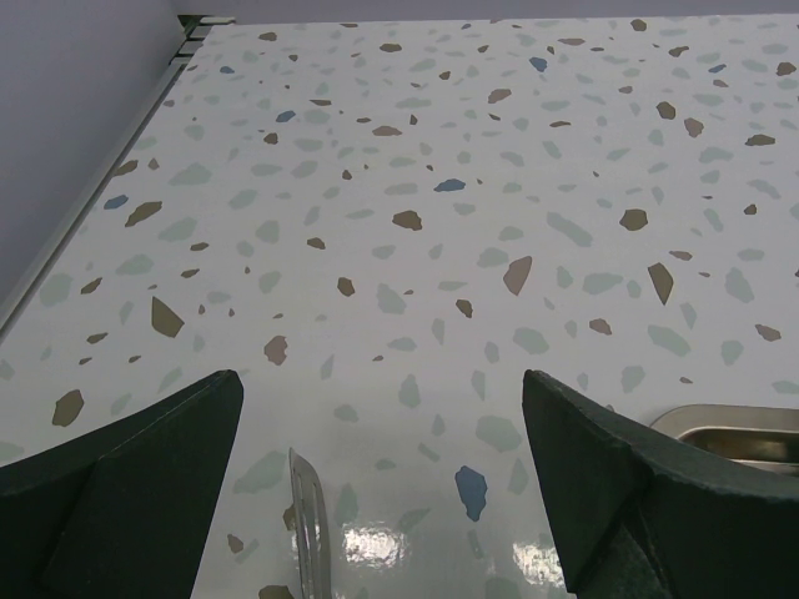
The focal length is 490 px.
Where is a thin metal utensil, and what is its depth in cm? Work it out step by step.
Location: (306, 487)
Opposite edges: (296, 524), (326, 522)
Apparent size = √((326 - 296)² + (524 - 522)²) = 30 px
Actual size ≈ 1.2 cm
Depth = focal length · actual size / apparent size = 490 · 1.2 / 30 = 19.6 cm
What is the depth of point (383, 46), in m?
0.407
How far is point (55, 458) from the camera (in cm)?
8.3
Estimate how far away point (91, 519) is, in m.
0.077
